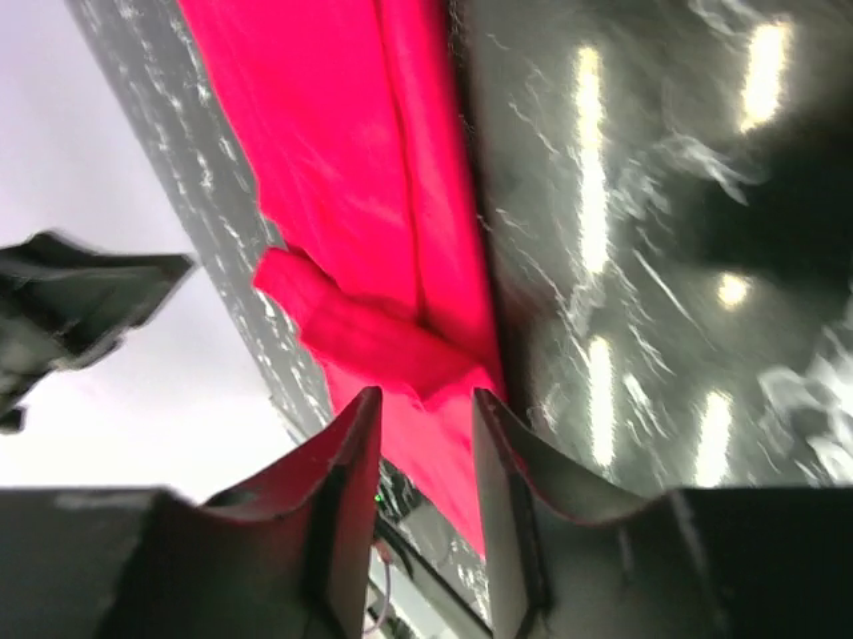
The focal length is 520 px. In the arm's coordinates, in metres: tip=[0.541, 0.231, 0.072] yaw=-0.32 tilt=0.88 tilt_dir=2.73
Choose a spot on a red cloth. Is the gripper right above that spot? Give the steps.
Red cloth: at (336, 89)
Where the gripper would land: (563, 299)
Gap right in the image ≈ -0.106 m
Gap up in the image ≈ 0.043 m
Image right, in the arm's axes = (cos(yaw), sin(yaw)) = (cos(-0.32), sin(-0.32)) = (0.949, -0.315)
Image up, in the arm's axes = (-sin(yaw), cos(yaw)) = (0.315, 0.949)
Move = gap right * image right + gap up * image up = -0.106 * (0.949, -0.315) + 0.043 * (0.315, 0.949) = (-0.087, 0.074) m
Target = tip + move = (0.541, 0.231) + (-0.087, 0.074) = (0.454, 0.305) m
Length of the move = sqrt((-0.087)^2 + 0.074^2) = 0.114 m
Lined up (within 0.02 m)? 0.114 >= 0.02, so no
